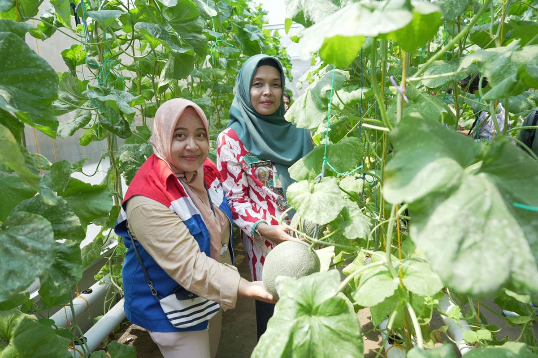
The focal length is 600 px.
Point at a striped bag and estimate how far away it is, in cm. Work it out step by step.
Pixel: (182, 303)
Opposite edges: (131, 236), (207, 319)
Size in the image = sqrt((207 - 131)**2 + (319 - 236)**2) = 113 px
Real size ~ 40.2 cm
Depth = focal length * real size / size in the image = 600 * 40.2 / 113 = 213.5 cm
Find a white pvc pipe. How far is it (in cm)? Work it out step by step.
Pixel: (81, 302)
Opposite edges: (56, 323), (110, 279)
Size in the image = sqrt((110 - 56)**2 + (323 - 279)**2) = 70 px
Real size ~ 32.1 cm
Depth = focal length * real size / size in the image = 600 * 32.1 / 70 = 275.1 cm
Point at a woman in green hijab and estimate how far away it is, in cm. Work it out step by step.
Pixel: (260, 162)
Opposite edges: (258, 336), (260, 54)
Size in the image = sqrt((260 - 258)**2 + (336 - 54)**2) = 282 px
Real size ~ 119.3 cm
Depth = focal length * real size / size in the image = 600 * 119.3 / 282 = 253.8 cm
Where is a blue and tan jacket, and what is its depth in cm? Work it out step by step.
Pixel: (188, 214)
Opposite edges: (143, 327), (206, 159)
Size in the image = sqrt((206 - 143)**2 + (327 - 159)**2) = 179 px
Real size ~ 64.0 cm
Depth = focal length * real size / size in the image = 600 * 64.0 / 179 = 214.5 cm
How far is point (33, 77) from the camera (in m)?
1.427
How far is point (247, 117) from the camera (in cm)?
262.6
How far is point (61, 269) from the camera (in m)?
1.558
